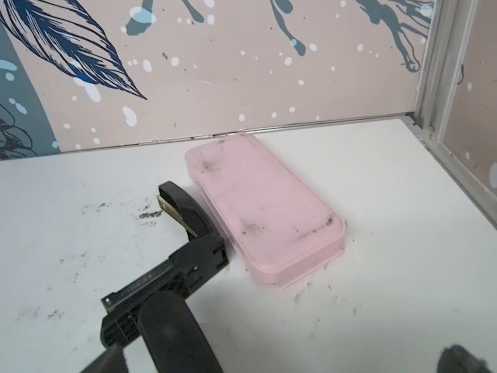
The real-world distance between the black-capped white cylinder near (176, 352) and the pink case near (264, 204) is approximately 0.146 m.
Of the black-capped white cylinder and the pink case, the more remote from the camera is the pink case.
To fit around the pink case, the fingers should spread 0.089 m.
